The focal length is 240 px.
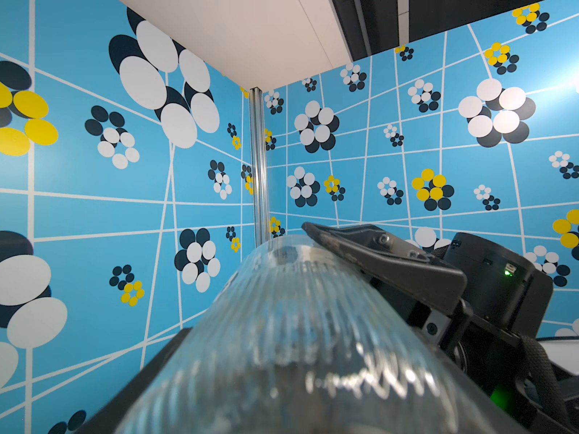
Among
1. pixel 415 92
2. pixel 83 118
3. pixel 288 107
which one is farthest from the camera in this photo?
pixel 288 107

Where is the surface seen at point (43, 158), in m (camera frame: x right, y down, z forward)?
(-0.325, -0.073, 0.327)

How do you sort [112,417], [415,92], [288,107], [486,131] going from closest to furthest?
[112,417] < [486,131] < [415,92] < [288,107]

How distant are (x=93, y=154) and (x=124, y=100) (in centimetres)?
11.0

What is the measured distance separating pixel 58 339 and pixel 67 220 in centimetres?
14.7

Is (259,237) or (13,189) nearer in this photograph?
(13,189)

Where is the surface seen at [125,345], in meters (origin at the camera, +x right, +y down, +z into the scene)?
(-0.268, 0.197, 0.416)

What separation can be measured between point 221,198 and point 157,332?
1.006 feet

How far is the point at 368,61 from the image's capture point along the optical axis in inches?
24.78

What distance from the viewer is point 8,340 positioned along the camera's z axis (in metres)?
0.299

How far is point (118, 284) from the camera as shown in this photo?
410mm

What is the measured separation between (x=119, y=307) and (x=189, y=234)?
17.9cm

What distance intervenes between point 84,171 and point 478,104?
77.6 cm

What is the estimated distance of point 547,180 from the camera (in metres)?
0.493

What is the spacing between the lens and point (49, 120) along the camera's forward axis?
1.092 ft

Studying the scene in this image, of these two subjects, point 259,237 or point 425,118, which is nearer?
point 425,118

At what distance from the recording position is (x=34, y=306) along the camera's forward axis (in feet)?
1.045

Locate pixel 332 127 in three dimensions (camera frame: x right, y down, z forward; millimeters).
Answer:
(124, -242, 684)

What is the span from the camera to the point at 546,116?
483mm

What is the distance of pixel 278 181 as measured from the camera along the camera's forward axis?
763 mm

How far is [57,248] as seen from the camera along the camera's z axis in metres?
0.339

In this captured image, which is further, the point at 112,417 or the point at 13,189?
the point at 13,189

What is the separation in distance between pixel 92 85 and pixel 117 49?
85mm
